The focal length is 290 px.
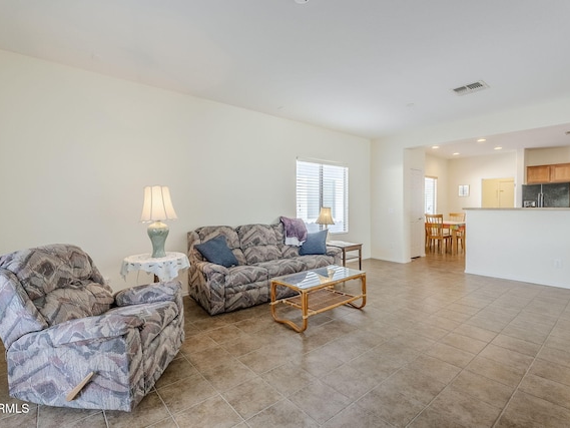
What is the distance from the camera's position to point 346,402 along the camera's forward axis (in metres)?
1.88

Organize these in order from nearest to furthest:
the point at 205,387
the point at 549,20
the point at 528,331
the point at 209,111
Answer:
the point at 205,387, the point at 549,20, the point at 528,331, the point at 209,111

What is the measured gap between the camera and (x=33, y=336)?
1.70 metres

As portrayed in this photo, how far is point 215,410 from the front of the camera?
5.88 feet

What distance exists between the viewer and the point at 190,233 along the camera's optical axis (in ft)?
12.9

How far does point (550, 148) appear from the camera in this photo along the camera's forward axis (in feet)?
24.3

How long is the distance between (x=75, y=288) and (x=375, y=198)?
19.4 ft

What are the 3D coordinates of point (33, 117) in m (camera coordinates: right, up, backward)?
(-2.59, 0.99, -2.94)

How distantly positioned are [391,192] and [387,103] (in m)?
2.51

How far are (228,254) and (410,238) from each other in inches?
174

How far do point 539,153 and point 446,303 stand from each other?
21.0 ft

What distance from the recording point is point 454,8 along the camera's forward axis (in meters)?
2.26

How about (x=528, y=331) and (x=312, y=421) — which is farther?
(x=528, y=331)

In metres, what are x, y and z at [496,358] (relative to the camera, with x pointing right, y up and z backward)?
(1.71, -1.17, -2.41)

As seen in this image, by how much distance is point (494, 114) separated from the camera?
16.1ft

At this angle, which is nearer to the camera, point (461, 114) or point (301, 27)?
point (301, 27)

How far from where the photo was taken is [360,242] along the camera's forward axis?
6519 millimetres

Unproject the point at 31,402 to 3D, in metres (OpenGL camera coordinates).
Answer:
(-1.62, -1.20, -1.82)

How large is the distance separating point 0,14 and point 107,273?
2.55 metres

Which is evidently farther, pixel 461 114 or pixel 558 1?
pixel 461 114

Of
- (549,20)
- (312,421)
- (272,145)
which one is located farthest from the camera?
(272,145)

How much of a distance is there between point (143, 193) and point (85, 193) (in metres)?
0.62

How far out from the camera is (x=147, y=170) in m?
3.67
